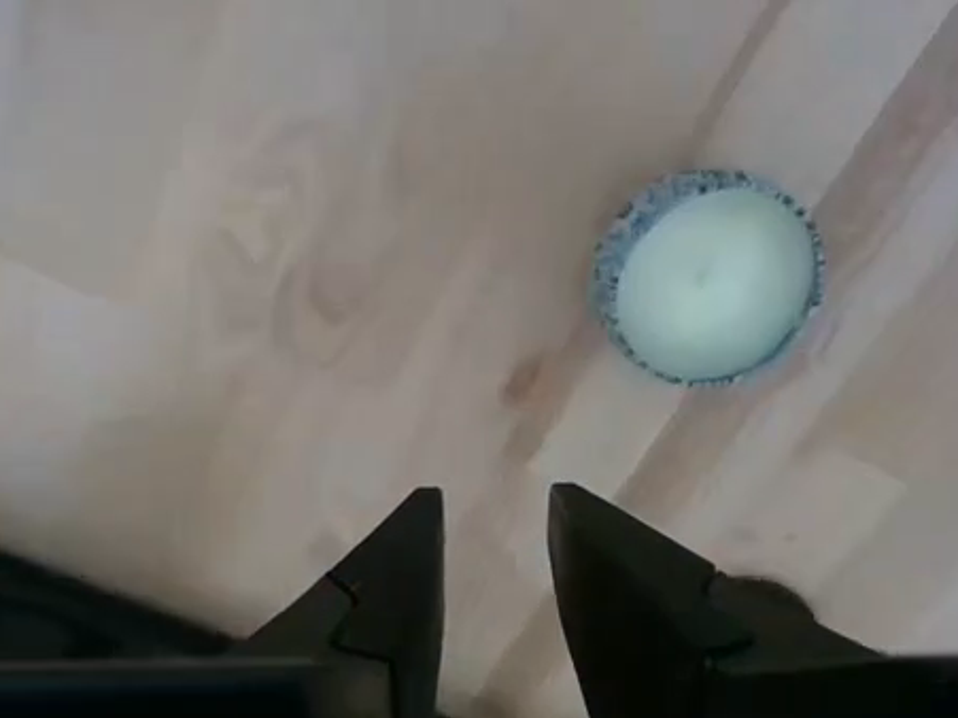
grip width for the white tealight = 59 millimeters
